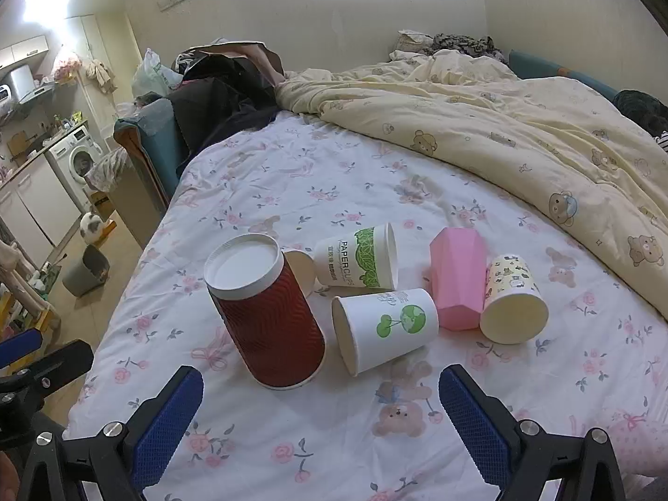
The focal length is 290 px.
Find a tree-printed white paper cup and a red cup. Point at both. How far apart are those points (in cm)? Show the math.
Tree-printed white paper cup: pixel (377, 328), depth ≈ 21.8 cm
Red cup: pixel (255, 292), depth ≈ 18.5 cm
Gap across the image ≈ 9.1 cm
Depth gap = 21.8 - 18.5 = 3.3 cm
Straight-line distance = sqrt(gap across the image^2 + depth gap^2) = sqrt(9.1^2 + 3.3^2) = 9.7 cm
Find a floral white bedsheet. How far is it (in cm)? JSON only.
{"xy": [289, 480], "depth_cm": 19.3}
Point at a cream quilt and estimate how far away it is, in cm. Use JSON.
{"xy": [471, 119], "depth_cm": 44.4}
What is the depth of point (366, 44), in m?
1.13
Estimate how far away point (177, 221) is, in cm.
46.0
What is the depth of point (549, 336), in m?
0.23
